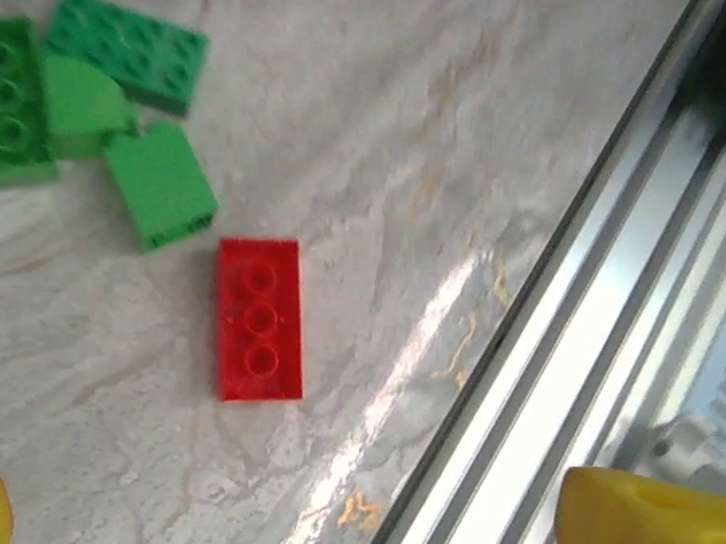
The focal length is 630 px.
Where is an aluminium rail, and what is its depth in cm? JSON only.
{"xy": [585, 366], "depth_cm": 29.8}
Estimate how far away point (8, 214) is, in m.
0.26
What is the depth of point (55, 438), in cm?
24.6
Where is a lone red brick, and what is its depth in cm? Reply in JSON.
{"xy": [259, 319], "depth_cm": 25.1}
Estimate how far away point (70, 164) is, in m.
0.27
